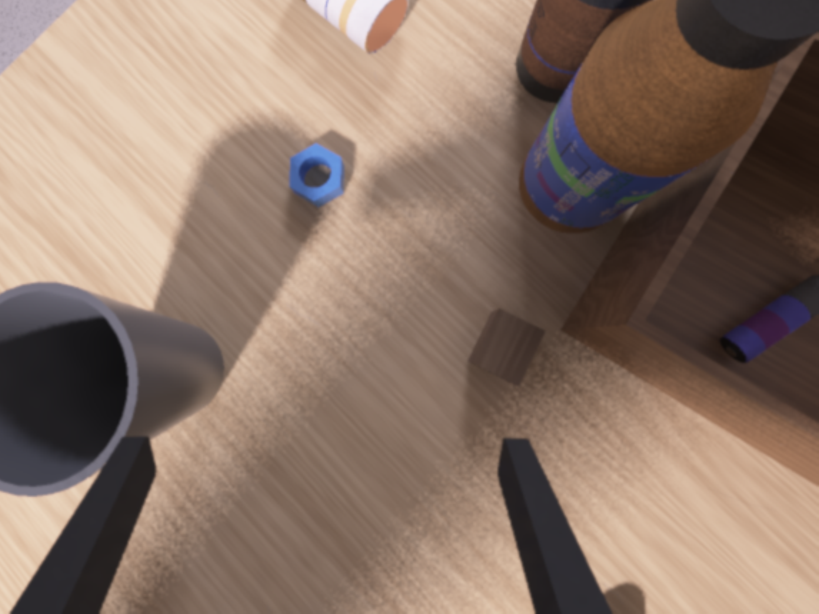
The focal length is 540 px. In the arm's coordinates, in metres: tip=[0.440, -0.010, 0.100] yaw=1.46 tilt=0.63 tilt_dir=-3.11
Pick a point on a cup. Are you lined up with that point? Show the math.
Cup: pixel (66, 384)
Going straight down, the gripper lands at: (364, 405)
Gap right in the image ≈ -0.120 m
Gap up in the image ≈ 0.013 m
Image right, in the arm's axes = (cos(yaw), sin(yaw)) = (cos(1.46), sin(1.46)) = (0.111, 0.994)
Image up, in the arm's axes = (-sin(yaw), cos(yaw)) = (-0.994, 0.111)
Move = gap right × image right + gap up × image up = -0.120 × (0.111, 0.994) + 0.013 × (-0.994, 0.111) = (-0.026, -0.118) m
Goal = tip + move = (0.440, -0.010) + (-0.026, -0.118) = (0.414, -0.128) m
Distance to move = √((-0.026)² + (-0.118)²) = 0.121 m
Lined up (within 0.02 m)? 0.121 ≥ 0.02, so no
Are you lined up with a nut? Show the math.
Nut: pixel (310, 162)
Going straight down, the gripper lands at: (364, 405)
Gap right in the image ≈ -0.028 m
Gap up in the image ≈ 0.122 m
Image right, in the arm's axes = (cos(yaw), sin(yaw)) = (cos(1.46), sin(1.46)) = (0.111, 0.994)
Image up, in the arm's axes = (-sin(yaw), cos(yaw)) = (-0.994, 0.111)
Move = gap right × image right + gap up × image up = -0.028 × (0.111, 0.994) + 0.122 × (-0.994, 0.111) = (-0.124, -0.014) m
Goal = tip + move = (0.440, -0.010) + (-0.124, -0.014) = (0.316, -0.024) m
Distance to move = √((-0.124)² + (-0.014)²) = 0.125 m
Lined up (within 0.02 m)? 0.125 ≥ 0.02, so no
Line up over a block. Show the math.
Block: pixel (506, 346)
Going straight down, the gripper lands at: (364, 405)
Gap right in the image ≈ 0.065 m
Gap up in the image ≈ 0.029 m
Image right, in the arm's axes = (cos(yaw), sin(yaw)) = (cos(1.46), sin(1.46)) = (0.111, 0.994)
Image up, in the arm's axes = (-sin(yaw), cos(yaw)) = (-0.994, 0.111)
Move = gap right × image right + gap up × image up = 0.065 × (0.111, 0.994) + 0.029 × (-0.994, 0.111) = (-0.022, 0.068) m
Goal = tip + move = (0.440, -0.010) + (-0.022, 0.068) = (0.418, 0.058) m
Distance to move = √((-0.022)² + 0.068²) = 0.071 m
Lined up before the move (within 0.02 m)? 0.071 ≥ 0.02, so no
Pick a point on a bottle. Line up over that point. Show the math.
Bottle: pixel (673, 79)
Going straight down, the gripper lands at: (364, 405)
Gap right in the image ≈ 0.092 m
Gap up in the image ≈ 0.099 m
Image right, in the arm's axes = (cos(yaw), sin(yaw)) = (cos(1.46), sin(1.46)) = (0.111, 0.994)
Image up, in the arm's axes = (-sin(yaw), cos(yaw)) = (-0.994, 0.111)
Move = gap right × image right + gap up × image up = 0.092 × (0.111, 0.994) + 0.099 × (-0.994, 0.111) = (-0.088, 0.102) m
Goal = tip + move = (0.440, -0.010) + (-0.088, 0.102) = (0.352, 0.092) m
Distance to move = √((-0.088)² + 0.102²) = 0.135 m
Lined up before the move (within 0.02 m)? 0.135 ≥ 0.02, so no
